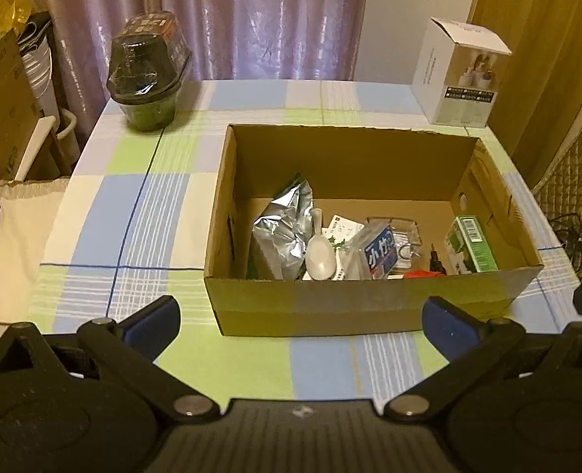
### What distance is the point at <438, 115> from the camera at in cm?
62.6

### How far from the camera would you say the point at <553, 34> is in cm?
60.6

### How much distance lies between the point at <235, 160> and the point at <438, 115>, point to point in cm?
40.7

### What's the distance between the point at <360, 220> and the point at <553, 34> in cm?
69.8

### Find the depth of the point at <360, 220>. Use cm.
49.7

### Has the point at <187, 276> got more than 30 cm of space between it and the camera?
Yes.

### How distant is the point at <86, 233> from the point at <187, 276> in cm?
17.2

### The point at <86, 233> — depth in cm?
46.7

